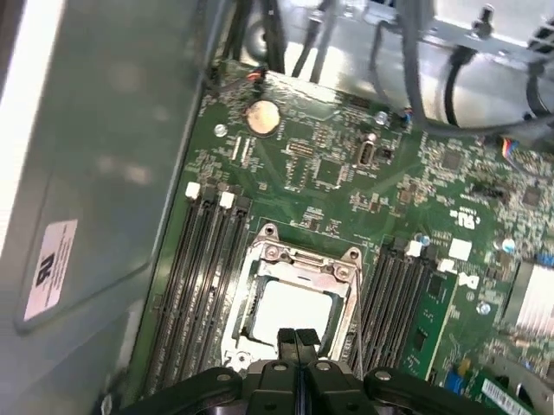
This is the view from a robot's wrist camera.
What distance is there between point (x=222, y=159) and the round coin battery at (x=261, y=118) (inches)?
Approximately 1.4 inches
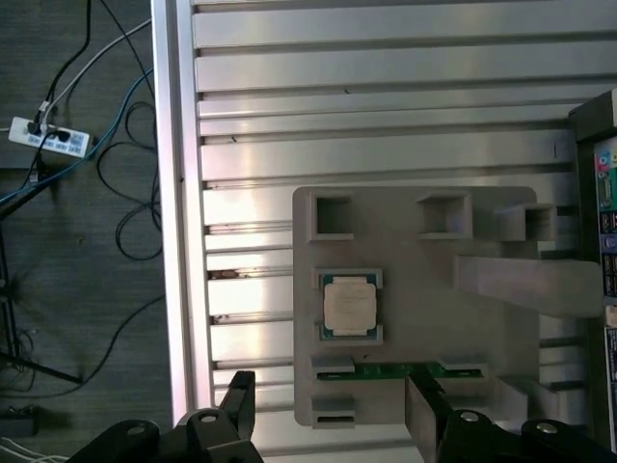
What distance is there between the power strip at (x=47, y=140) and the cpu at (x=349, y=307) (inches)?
Approximately 46.9 inches
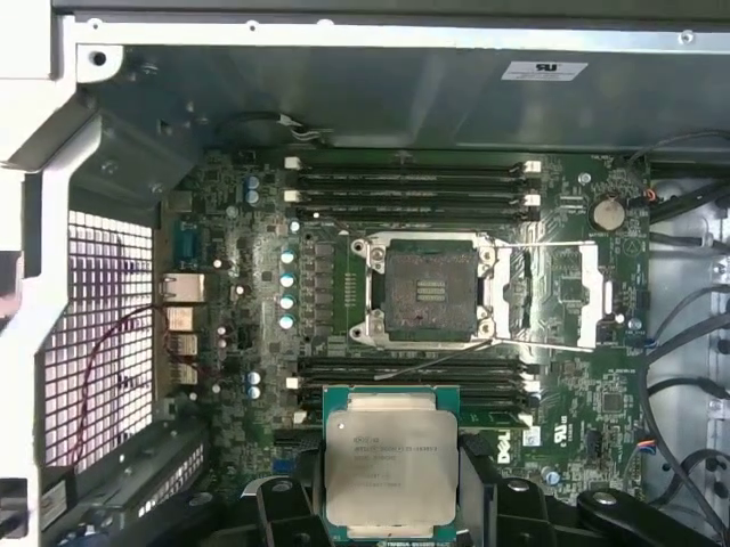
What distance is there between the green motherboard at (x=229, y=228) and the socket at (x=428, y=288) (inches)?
Approximately 5.3 inches
